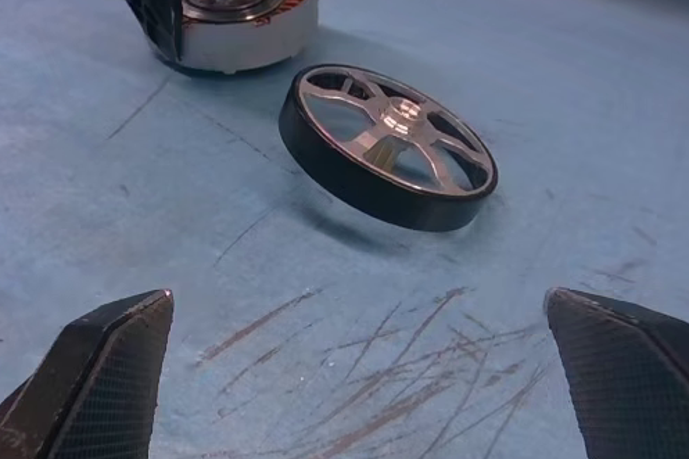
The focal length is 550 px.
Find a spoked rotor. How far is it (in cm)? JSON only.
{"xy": [416, 168], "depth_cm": 21.3}
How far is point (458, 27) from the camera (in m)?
0.362
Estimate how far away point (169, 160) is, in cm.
22.4
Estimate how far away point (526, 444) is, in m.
0.145
